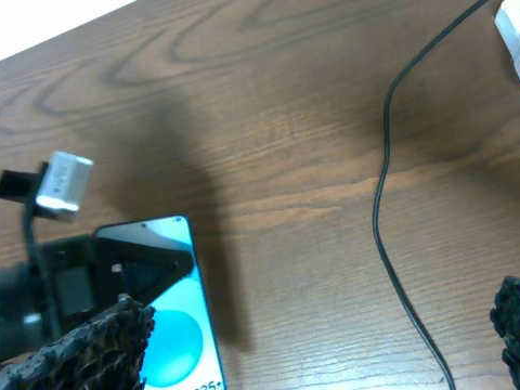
Prompt: does the tool need to go right to center on the phone
Return a boolean.
Response: false

Prompt: Tell me the along-axis distance from the gripper's tips to the phone. Answer in centimetres.
Response: About 12 cm.

